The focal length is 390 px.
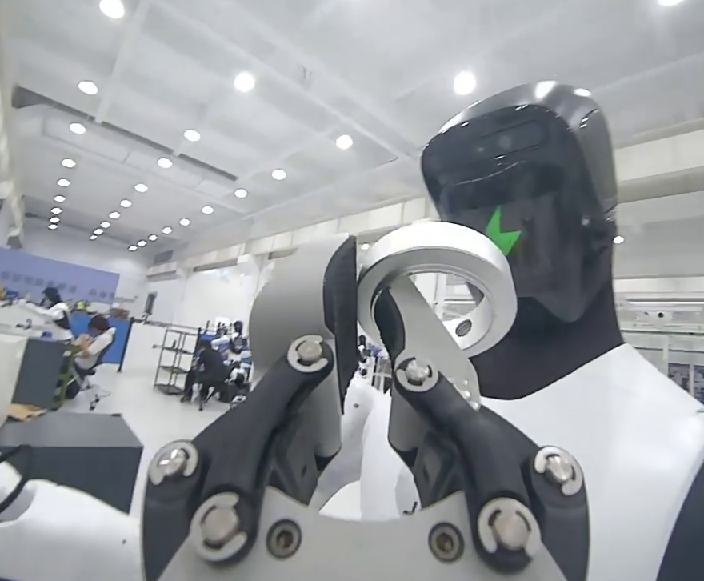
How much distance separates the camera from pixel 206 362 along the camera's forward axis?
542.3cm

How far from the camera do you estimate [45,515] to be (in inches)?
16.72

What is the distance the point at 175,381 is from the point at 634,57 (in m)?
6.687

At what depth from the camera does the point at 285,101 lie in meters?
4.881

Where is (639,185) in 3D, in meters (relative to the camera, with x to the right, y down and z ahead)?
(3.271, -1.191, 4.104)

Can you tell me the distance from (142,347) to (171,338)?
1.492 ft

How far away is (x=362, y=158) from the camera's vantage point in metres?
5.886

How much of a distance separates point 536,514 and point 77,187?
9.003 meters

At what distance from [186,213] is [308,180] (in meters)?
2.733

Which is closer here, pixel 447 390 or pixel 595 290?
pixel 447 390

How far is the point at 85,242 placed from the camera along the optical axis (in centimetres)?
714.8

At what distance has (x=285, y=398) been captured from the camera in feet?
0.271

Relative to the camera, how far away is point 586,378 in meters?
0.310

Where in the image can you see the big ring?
[424,241]

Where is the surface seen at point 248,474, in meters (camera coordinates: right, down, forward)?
(-0.018, 0.032, 0.069)

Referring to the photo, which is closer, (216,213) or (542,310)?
(542,310)

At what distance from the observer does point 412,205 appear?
6.524 meters
